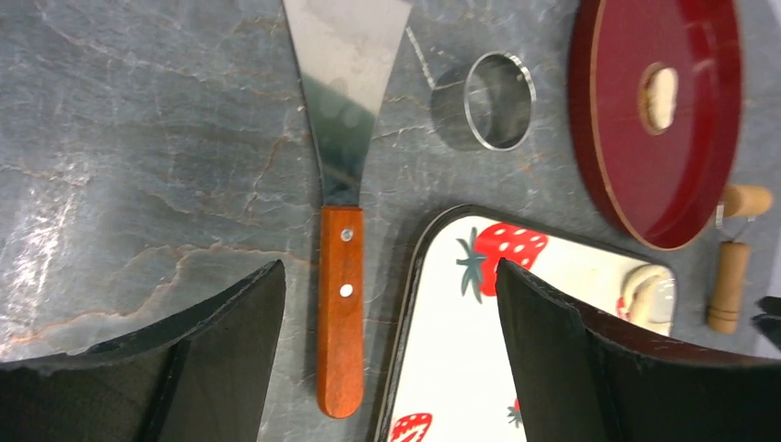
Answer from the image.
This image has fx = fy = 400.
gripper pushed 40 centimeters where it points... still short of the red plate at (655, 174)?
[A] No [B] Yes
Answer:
[A] No
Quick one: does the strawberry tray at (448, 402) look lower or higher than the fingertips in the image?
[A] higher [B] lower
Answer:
[B] lower
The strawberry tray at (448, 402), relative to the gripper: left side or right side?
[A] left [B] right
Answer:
[B] right
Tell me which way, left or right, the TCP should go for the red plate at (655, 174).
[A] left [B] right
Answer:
[B] right
